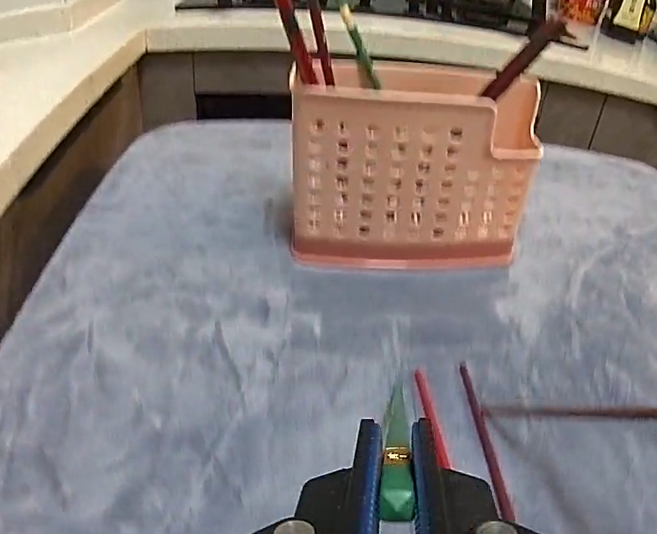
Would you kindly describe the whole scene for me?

A gripper is holding a green, pointed object with a gold-coloured band above a mottled blue-grey surface, with a few thin reddish sticks lying nearby. Further back stands a pink holder with several stick-like items in it, and behind that is a pale counter with a dark hob and some bottles or packages.

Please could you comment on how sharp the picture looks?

The picture is rather soft and slightly blurry, with little fine detail.

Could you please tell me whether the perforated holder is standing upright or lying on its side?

The holder is standing upright.

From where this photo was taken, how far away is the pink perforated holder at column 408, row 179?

35.6 centimeters

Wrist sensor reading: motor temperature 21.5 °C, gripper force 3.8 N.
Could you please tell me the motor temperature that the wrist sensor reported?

The reported motor temperature is 21.5 °C.

